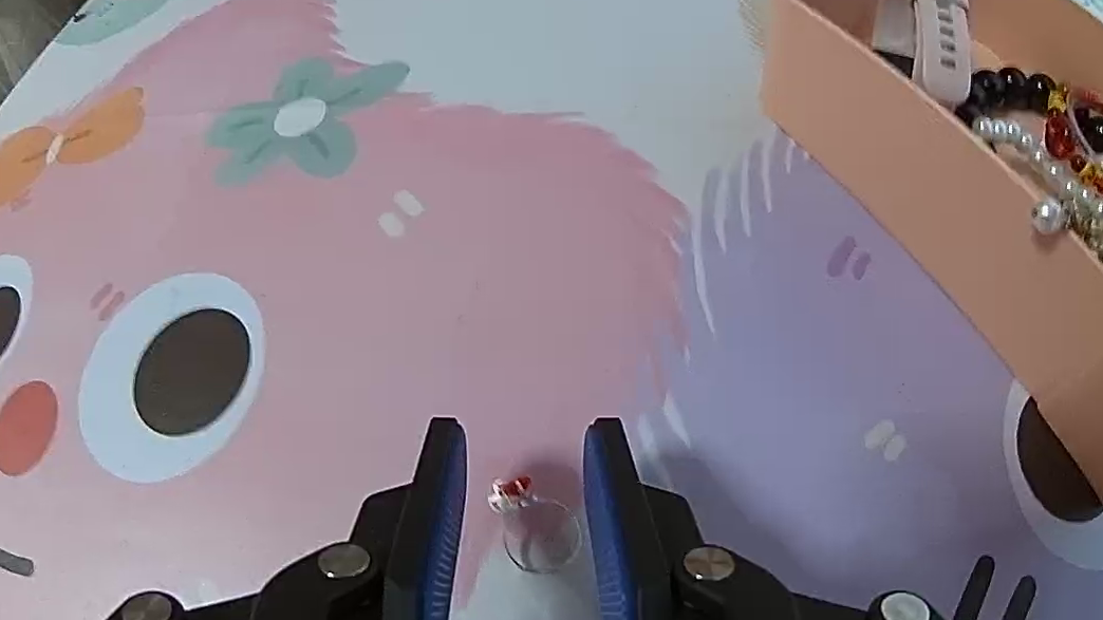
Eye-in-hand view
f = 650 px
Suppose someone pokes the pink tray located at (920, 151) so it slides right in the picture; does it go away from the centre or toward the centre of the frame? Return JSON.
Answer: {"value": "away from the centre"}
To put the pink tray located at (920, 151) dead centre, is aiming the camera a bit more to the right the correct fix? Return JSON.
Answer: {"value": "yes"}
